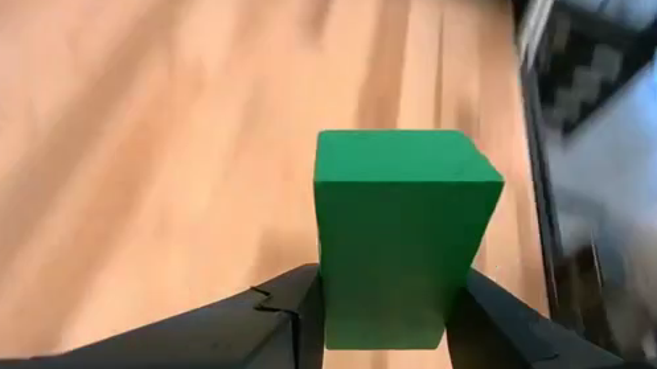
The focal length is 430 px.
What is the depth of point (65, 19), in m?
0.38
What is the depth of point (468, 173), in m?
0.08
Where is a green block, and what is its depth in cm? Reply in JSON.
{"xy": [409, 183], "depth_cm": 7.6}
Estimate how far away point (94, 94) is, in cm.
34.2
